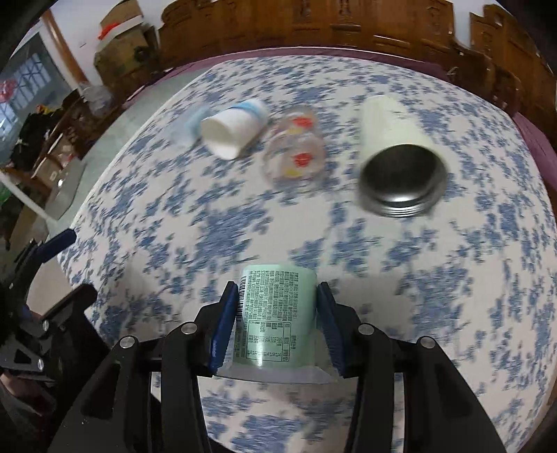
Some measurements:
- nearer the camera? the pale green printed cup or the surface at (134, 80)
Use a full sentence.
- Out of the pale green printed cup and the surface at (134, 80), closest to the camera is the pale green printed cup.
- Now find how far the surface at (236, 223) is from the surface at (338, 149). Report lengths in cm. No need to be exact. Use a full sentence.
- Measured in 3D, the distance from the surface at (338, 149) to the surface at (236, 223) is 16 cm.
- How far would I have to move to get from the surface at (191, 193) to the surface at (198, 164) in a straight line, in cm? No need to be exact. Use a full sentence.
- The actual distance between the surface at (191, 193) and the surface at (198, 164) is close to 6 cm.
